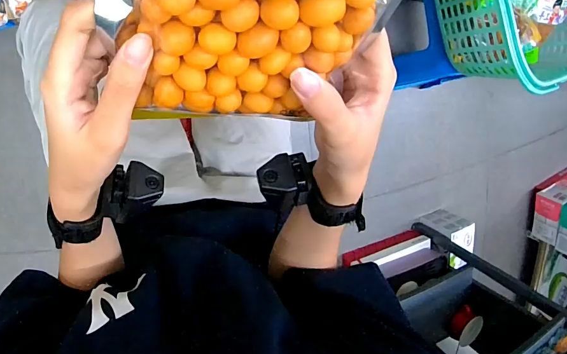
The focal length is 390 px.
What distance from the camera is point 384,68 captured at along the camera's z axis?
22.5 cm

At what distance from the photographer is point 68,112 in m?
0.178

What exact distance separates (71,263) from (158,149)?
23.4 centimetres

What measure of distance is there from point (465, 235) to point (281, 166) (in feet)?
3.851

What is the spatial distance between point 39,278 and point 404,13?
1213 millimetres

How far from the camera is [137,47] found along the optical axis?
165mm

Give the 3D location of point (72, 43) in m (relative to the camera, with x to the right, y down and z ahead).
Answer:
(-0.098, -0.062, 0.157)

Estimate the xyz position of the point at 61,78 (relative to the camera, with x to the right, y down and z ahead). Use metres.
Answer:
(-0.108, -0.047, 0.165)

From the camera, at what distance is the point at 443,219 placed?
1.424 meters

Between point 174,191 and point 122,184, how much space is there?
0.194m

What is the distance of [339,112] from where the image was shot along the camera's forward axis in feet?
0.685

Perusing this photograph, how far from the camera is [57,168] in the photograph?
214 millimetres

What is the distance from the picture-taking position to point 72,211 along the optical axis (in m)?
0.242

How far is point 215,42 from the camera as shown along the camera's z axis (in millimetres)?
168

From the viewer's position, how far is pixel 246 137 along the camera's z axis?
55.8cm

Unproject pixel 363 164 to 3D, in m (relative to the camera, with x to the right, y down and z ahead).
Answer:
(0.057, -0.007, 0.277)
